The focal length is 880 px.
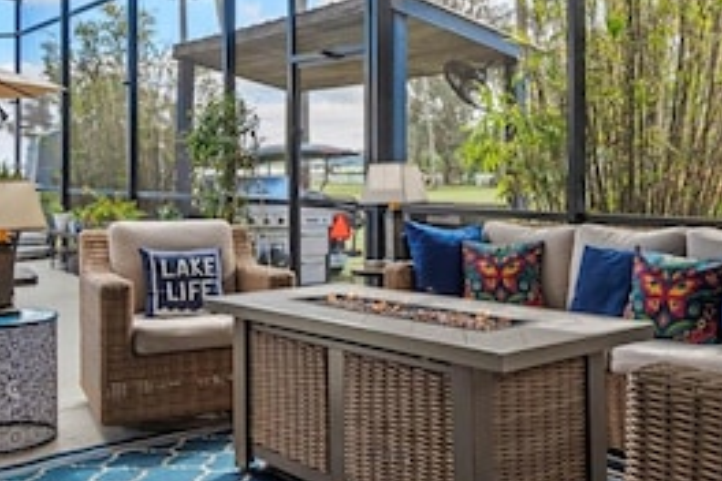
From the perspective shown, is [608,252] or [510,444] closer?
[510,444]

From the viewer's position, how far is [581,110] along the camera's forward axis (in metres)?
4.91

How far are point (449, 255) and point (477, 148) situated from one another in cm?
128

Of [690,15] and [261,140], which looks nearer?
[690,15]

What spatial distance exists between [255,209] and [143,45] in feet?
8.94

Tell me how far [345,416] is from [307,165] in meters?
3.93

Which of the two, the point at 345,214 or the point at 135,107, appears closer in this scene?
the point at 345,214

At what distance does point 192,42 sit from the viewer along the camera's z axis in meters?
7.79

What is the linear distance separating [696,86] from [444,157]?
185 centimetres

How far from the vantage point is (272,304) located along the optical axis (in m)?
3.30

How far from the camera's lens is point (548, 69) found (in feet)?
16.9

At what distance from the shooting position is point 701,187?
4.53m

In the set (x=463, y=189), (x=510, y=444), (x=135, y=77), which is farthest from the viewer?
(x=135, y=77)

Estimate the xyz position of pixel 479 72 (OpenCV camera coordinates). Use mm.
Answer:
(770, -1098, 5610)

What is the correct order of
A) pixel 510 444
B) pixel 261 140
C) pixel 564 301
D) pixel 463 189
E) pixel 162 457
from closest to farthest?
pixel 510 444 < pixel 162 457 < pixel 564 301 < pixel 463 189 < pixel 261 140

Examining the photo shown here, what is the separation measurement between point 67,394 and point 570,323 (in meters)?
2.83

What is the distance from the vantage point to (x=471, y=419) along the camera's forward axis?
8.11ft

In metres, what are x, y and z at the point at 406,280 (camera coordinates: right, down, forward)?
(0.23, 0.20, 4.59)

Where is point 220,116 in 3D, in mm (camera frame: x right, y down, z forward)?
(-1125, -1002, 6936)

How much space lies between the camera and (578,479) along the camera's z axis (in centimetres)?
279

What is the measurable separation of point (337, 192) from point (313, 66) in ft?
3.19

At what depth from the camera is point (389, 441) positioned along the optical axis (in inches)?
109

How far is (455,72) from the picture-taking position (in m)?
5.81
